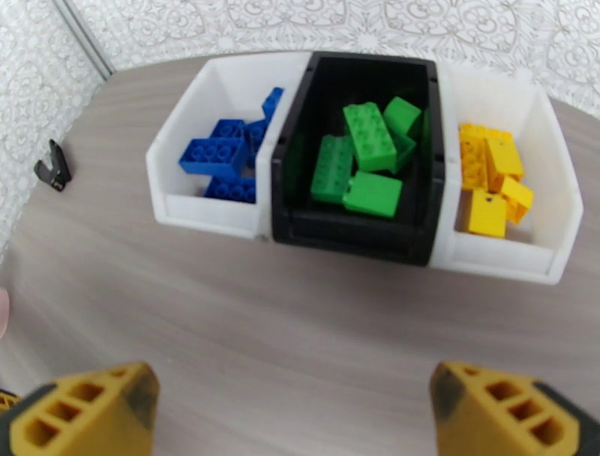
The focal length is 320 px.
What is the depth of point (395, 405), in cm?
19.5
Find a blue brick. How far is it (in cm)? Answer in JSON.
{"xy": [221, 157], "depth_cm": 27.1}
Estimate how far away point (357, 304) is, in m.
0.237
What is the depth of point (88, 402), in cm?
6.6
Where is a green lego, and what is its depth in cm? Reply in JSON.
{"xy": [373, 193], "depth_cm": 23.7}
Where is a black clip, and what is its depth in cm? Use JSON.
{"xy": [57, 176], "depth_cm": 37.3}
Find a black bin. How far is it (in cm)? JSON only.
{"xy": [338, 81], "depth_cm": 28.1}
